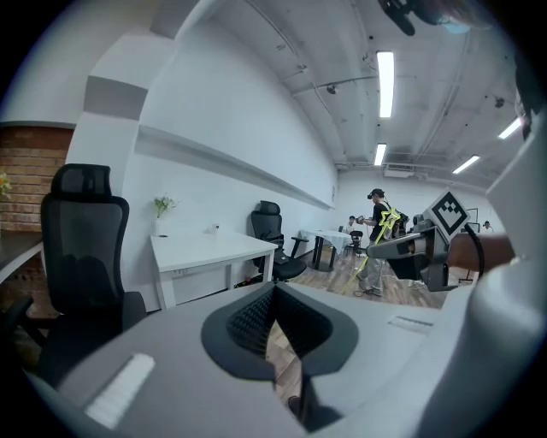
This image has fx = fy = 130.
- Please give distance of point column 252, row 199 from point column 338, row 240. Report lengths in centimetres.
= 164.5
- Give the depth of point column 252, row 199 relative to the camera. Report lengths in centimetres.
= 153.2
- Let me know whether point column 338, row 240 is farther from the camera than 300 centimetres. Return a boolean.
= False
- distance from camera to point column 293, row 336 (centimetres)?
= 7.7
